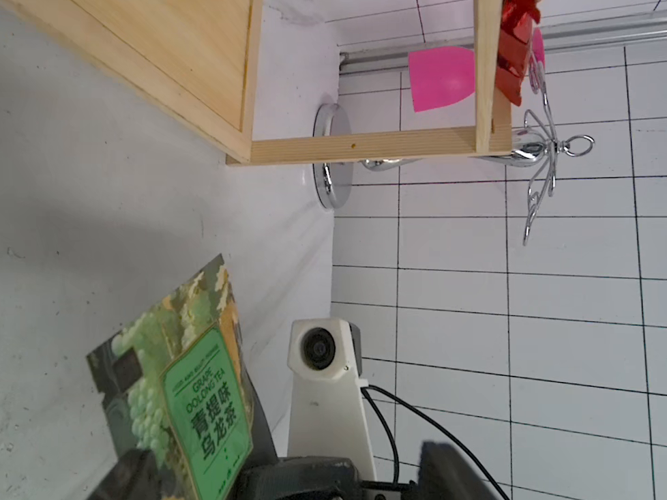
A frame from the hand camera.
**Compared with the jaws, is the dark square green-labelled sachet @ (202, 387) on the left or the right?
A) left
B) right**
A

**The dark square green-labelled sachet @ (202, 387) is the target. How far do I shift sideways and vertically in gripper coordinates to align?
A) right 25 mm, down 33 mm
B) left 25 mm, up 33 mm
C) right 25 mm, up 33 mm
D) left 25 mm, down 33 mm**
D

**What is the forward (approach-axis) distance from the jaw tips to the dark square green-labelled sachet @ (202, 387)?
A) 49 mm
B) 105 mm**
A

